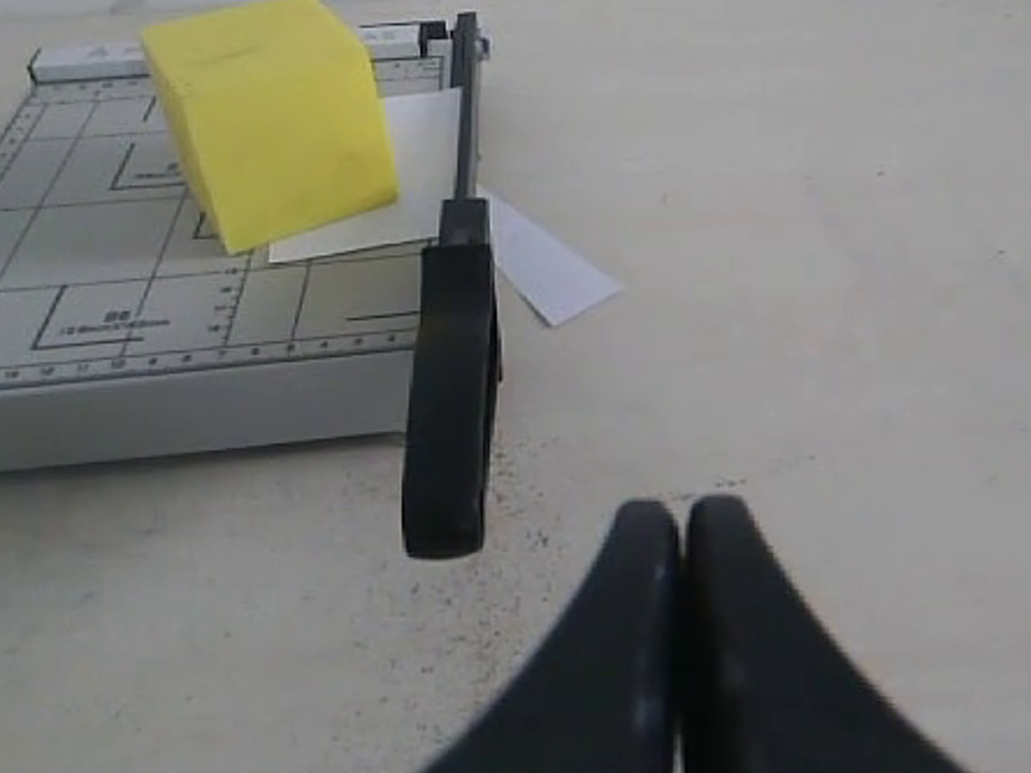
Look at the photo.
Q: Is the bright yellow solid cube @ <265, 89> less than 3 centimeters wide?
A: no
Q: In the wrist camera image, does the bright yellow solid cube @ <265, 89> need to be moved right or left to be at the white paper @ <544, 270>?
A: right
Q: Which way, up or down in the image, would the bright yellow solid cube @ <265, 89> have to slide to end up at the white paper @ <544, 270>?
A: down
